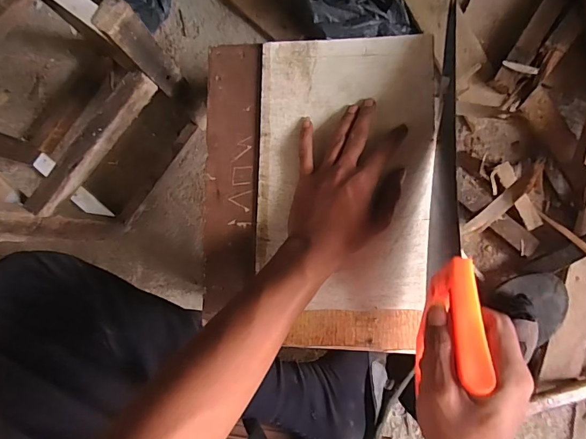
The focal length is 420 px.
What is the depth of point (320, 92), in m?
0.436
